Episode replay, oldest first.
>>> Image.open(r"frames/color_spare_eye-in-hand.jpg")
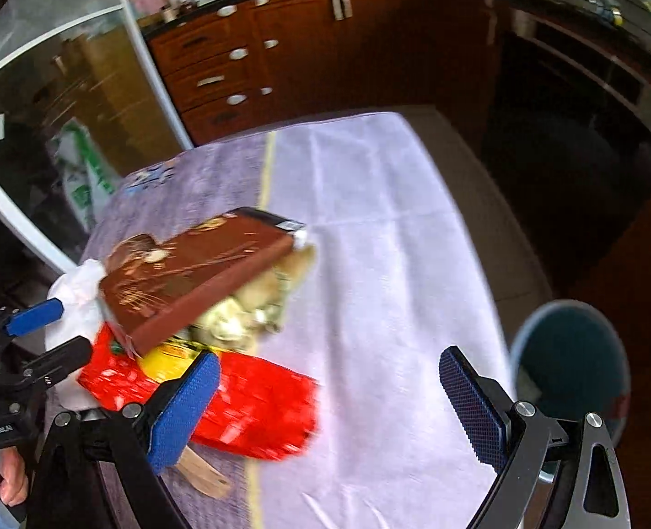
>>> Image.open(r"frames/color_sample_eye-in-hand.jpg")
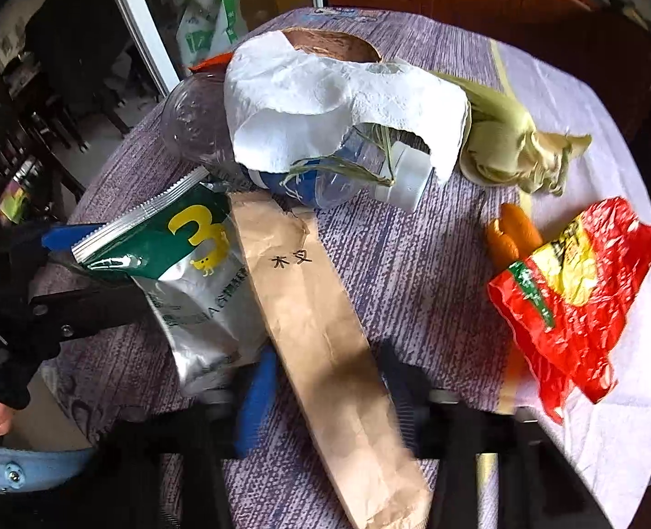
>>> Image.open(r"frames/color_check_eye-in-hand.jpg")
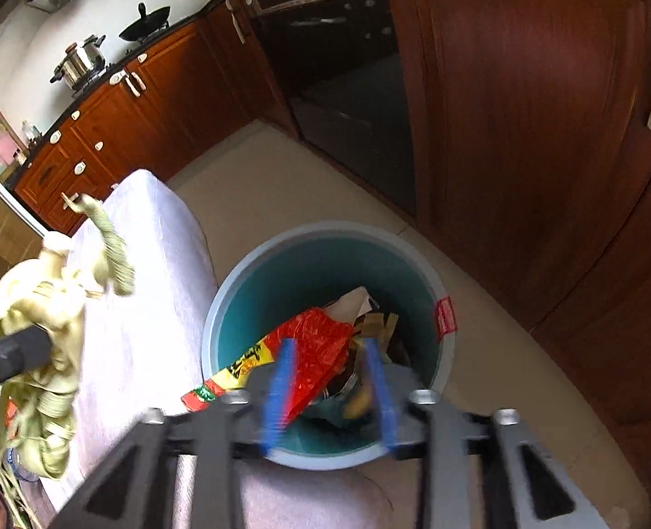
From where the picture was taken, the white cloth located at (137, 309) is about 23.3cm away.
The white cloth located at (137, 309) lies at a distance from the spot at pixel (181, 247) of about 18.1cm.
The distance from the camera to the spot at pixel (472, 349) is 52.8cm.
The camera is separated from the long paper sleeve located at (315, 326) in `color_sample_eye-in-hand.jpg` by 11.5cm.
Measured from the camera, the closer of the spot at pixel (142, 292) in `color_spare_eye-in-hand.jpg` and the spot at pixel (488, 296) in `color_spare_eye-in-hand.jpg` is the spot at pixel (142, 292) in `color_spare_eye-in-hand.jpg`.
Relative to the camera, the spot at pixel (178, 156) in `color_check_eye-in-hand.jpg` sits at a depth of 120.8cm.
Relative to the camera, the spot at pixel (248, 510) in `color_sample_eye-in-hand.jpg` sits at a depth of 9.4cm.
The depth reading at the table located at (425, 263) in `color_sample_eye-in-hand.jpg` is 14.1cm.
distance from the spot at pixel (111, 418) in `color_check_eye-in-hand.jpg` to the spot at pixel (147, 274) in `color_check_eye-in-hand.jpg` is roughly 15.7cm
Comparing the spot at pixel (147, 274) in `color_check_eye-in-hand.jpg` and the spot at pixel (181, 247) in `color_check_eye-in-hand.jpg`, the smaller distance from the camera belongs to the spot at pixel (147, 274) in `color_check_eye-in-hand.jpg`.
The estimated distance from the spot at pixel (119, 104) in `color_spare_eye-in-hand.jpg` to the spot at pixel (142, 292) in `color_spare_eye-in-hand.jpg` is 103.2cm.
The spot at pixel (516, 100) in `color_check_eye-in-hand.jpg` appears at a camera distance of 22.3cm.
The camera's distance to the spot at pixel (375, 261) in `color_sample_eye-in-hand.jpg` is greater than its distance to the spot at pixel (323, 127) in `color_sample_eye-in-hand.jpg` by 5.2cm.
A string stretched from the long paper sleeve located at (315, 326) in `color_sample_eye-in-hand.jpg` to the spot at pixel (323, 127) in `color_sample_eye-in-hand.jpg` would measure 7.8cm.
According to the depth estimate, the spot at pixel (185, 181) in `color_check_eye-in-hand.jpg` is 126.7cm from the camera.
